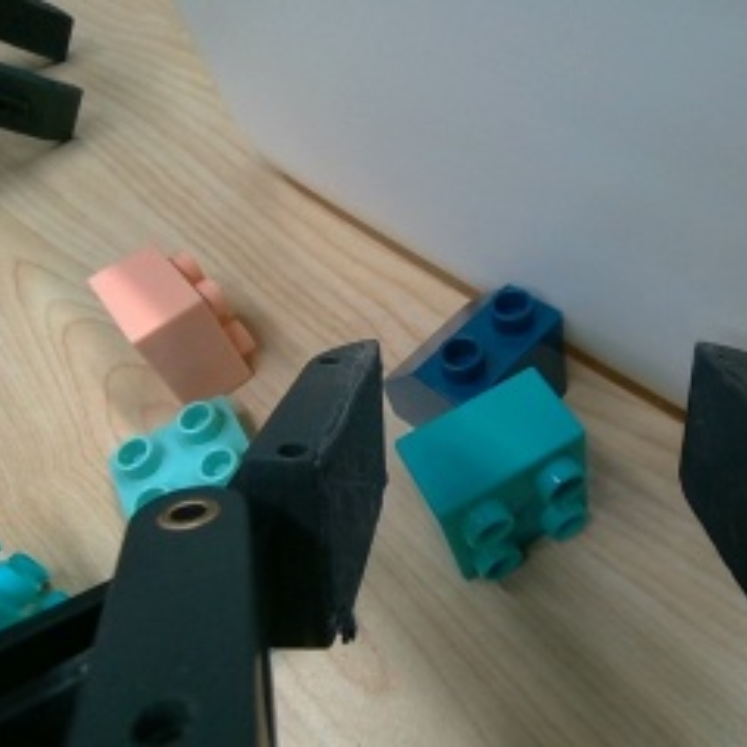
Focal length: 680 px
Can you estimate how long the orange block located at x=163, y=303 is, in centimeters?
It measures roughly 4.3 centimeters.
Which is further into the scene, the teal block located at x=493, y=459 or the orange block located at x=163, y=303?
The orange block, I'd say.
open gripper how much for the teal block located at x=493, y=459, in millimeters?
About 31 millimeters across.
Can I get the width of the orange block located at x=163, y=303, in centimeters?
That'd be about 2.4 centimeters.
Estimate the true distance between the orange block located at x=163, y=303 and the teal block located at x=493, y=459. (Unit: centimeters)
Roughly 9.4 centimeters in a straight line.
